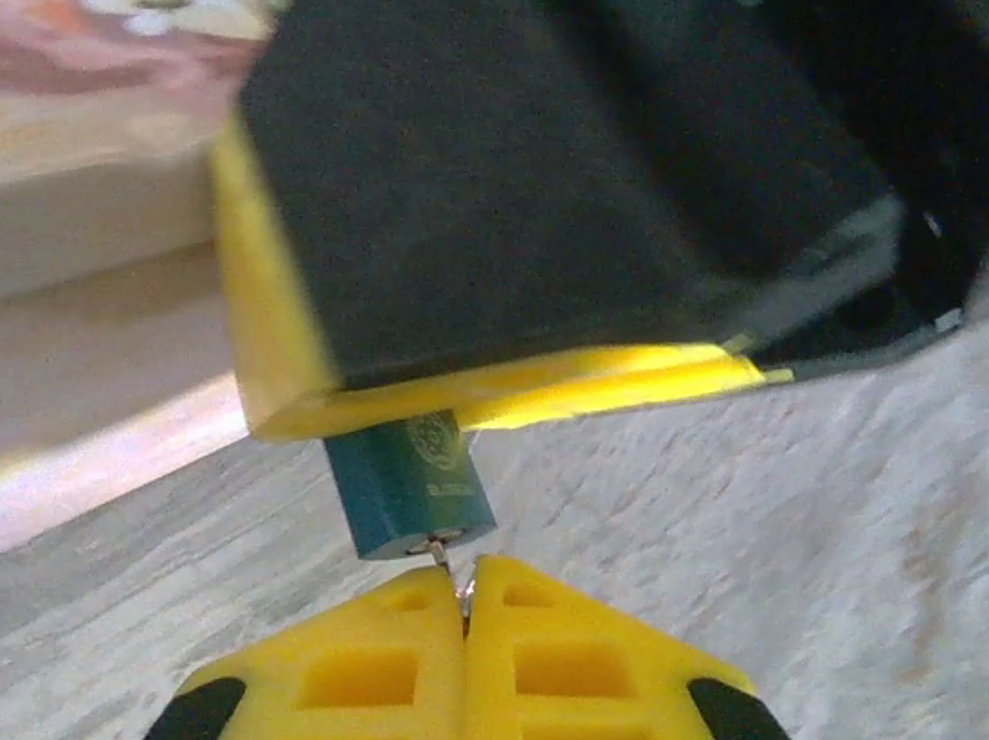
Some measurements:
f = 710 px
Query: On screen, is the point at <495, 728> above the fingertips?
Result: no
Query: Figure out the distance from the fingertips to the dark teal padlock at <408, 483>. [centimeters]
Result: 2.2
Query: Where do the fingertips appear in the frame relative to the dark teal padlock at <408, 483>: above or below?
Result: below
